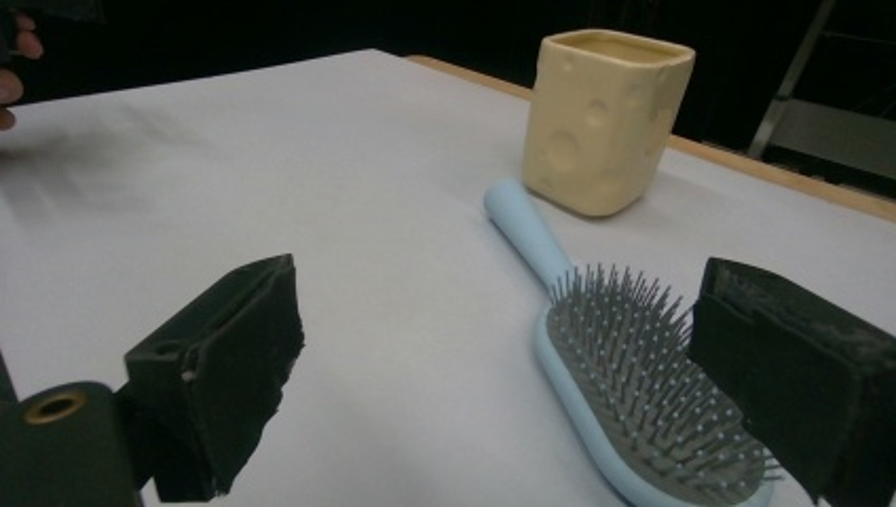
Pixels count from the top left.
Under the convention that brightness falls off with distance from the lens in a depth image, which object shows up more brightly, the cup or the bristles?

The bristles

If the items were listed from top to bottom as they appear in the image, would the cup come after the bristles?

No

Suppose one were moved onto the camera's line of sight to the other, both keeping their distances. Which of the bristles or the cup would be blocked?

The cup

